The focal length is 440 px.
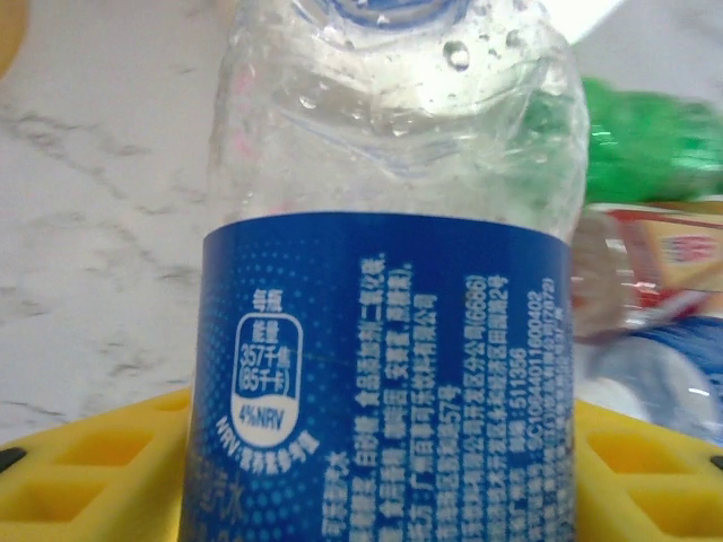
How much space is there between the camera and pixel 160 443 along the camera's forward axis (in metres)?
0.07

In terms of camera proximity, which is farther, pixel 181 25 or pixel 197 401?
pixel 181 25

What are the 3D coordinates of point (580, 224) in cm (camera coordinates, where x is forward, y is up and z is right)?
(20.4, 2.1, 10.2)

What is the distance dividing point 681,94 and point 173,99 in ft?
1.13

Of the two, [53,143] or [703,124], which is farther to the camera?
[703,124]

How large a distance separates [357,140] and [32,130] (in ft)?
0.62

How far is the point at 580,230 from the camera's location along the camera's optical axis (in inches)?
8.06

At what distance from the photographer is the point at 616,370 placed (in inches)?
7.90

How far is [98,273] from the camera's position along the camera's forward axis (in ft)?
0.59

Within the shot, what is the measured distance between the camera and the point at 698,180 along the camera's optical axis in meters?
0.22

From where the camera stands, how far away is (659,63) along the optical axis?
1.062 feet

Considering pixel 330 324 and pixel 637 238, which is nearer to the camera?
pixel 330 324

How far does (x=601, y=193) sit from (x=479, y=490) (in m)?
0.20

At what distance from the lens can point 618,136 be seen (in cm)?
20.6

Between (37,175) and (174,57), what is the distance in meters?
0.09

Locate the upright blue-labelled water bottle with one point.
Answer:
(384, 339)

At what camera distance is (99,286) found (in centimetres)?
17.9

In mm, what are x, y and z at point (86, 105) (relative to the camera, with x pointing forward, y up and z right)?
(201, 75, -126)
